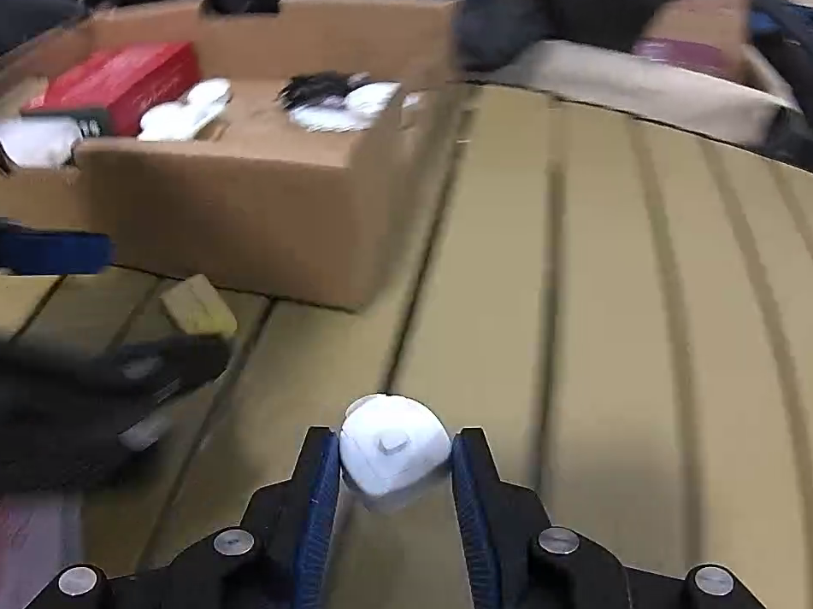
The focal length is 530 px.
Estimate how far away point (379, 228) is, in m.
0.211
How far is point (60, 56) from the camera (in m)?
0.326
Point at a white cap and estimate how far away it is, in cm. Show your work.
Pixel: (394, 454)
Edges: (362, 397), (415, 486)
Apparent size = sqrt((415 - 362)^2 + (486 - 397)^2) = 104 px
Real size ≈ 2.5 cm
Depth = focal length * real size / apparent size = 530 * 2.5 / 104 = 12.7 cm
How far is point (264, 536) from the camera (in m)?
0.082
